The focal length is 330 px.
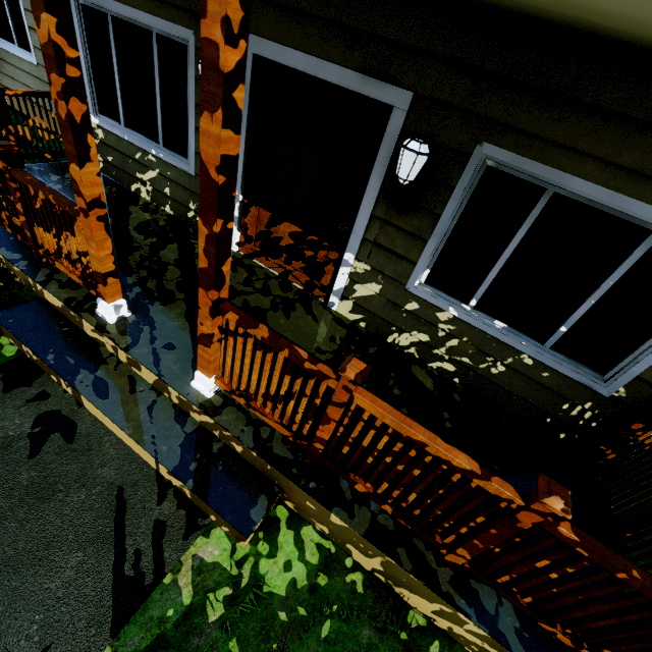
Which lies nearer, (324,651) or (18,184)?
(324,651)

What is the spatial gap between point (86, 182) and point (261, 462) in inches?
90.6

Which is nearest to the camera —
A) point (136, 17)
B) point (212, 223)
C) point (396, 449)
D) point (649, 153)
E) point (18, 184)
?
point (212, 223)

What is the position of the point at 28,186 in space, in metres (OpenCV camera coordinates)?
(-2.49, -1.16, 2.72)

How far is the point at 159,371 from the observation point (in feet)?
8.88

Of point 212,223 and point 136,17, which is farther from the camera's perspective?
point 136,17

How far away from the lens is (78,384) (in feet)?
8.71

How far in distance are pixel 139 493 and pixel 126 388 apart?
33.1 inches

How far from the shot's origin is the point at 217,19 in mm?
1230

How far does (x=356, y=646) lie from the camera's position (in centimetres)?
207

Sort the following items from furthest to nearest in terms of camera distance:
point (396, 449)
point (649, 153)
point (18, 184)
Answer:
point (18, 184) → point (649, 153) → point (396, 449)

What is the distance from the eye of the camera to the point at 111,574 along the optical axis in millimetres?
2039

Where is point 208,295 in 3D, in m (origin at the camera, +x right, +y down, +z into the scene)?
(-0.74, -0.19, 2.06)

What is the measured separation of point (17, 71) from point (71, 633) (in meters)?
9.40

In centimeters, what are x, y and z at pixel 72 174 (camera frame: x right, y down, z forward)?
(-171, -102, 220)

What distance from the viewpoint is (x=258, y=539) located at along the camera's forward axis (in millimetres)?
2355

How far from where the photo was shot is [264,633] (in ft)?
6.61

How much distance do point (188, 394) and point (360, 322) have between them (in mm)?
2041

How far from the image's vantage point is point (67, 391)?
2.79m

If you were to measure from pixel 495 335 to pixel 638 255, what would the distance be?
1.16m

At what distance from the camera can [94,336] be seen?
2988 millimetres

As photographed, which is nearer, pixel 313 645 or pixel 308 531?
pixel 313 645

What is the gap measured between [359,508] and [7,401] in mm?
2893
